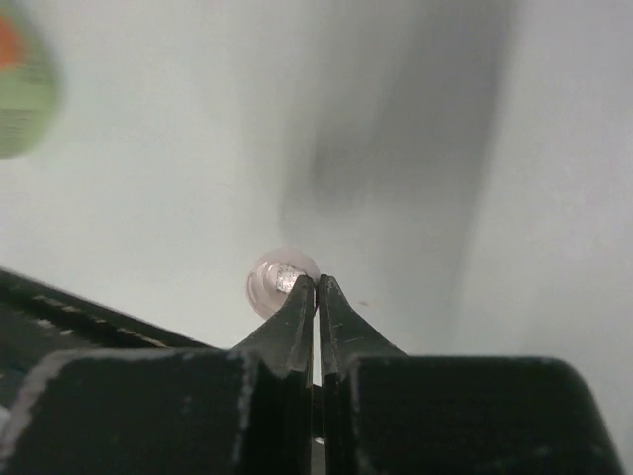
Weighing pixel (312,119) against pixel (216,339) for camera distance, the nearer is pixel (312,119).
Pixel (308,321) lies at roughly 0.099 metres from the camera.
The camera depth at pixel (347,34) is 0.155 metres.
The camera is separated from pixel (204,178) by 0.204 metres.
The camera is separated from pixel (213,19) by 0.178 metres.
The estimated depth of pixel (27,237) from the camera is 0.285 metres.
